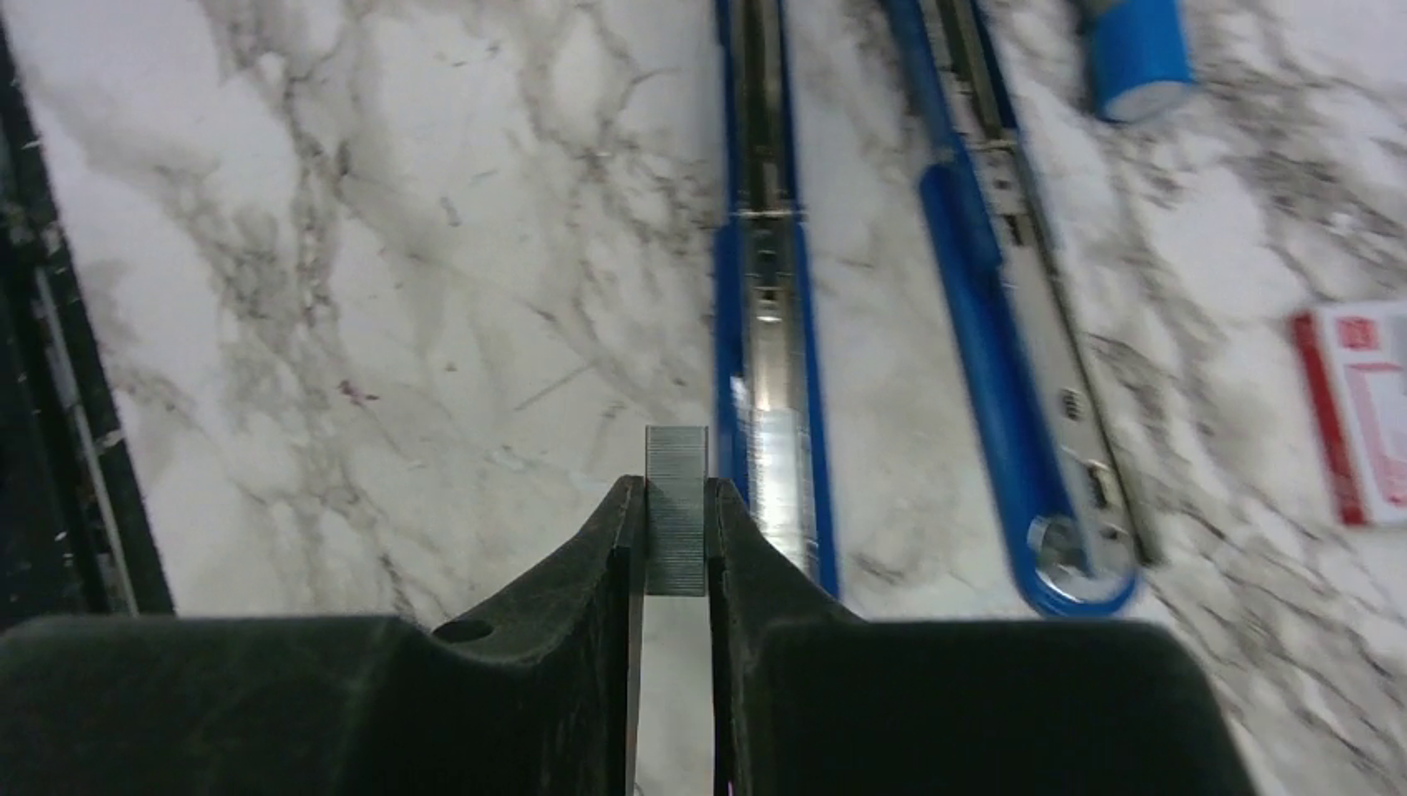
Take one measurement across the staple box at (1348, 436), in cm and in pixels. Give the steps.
Physical size ~ 6.9 cm
Endpoints: (1348, 302), (1348, 524)
Apparent size = 524 - 302 = 222 px
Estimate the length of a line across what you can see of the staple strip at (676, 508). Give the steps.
Physical size ~ 3.5 cm
Endpoints: (676, 427), (676, 596)
Apparent size = 596 - 427 = 169 px
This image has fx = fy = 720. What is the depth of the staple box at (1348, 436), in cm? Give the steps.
Distance = focal length * physical size / apparent size = 720 * 6.9 / 222 = 22.4 cm
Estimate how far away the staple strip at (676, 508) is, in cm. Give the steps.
Distance = focal length * physical size / apparent size = 720 * 3.5 / 169 = 14.9 cm
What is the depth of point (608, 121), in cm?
25.9
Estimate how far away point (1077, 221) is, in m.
0.24
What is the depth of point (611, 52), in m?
0.27
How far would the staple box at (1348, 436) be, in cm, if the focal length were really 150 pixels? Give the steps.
Distance = focal length * physical size / apparent size = 150 * 6.9 / 222 = 4.7 cm
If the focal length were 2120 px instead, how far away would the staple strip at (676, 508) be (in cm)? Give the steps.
Distance = focal length * physical size / apparent size = 2120 * 3.5 / 169 = 43.9 cm
